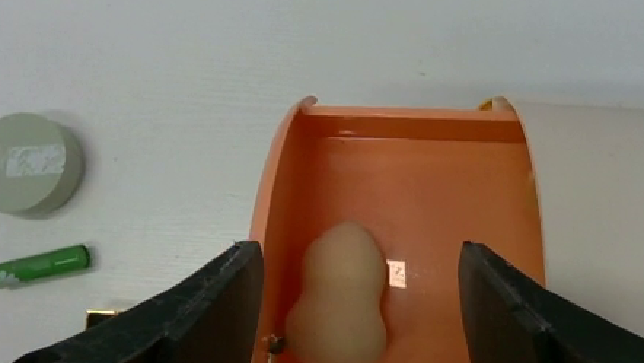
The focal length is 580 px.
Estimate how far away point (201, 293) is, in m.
0.10
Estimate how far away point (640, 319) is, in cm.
15.7
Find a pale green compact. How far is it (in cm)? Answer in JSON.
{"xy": [24, 166], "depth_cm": 41.3}
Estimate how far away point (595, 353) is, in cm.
7.5
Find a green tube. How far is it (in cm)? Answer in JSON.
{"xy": [10, 274], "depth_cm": 40.5}
